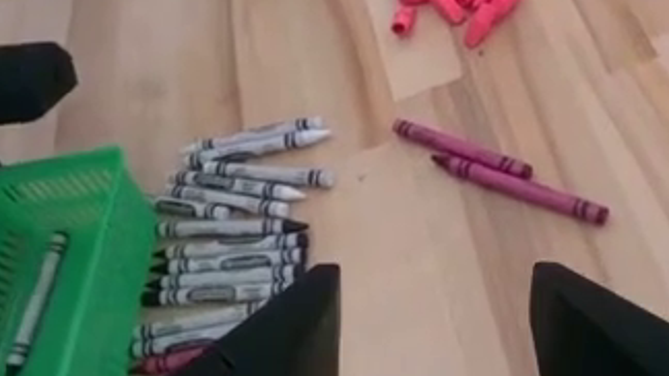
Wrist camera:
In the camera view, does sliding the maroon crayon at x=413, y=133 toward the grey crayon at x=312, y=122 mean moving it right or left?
left
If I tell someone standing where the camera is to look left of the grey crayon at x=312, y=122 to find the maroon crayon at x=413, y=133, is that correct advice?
no
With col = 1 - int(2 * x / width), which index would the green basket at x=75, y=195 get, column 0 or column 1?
column 1
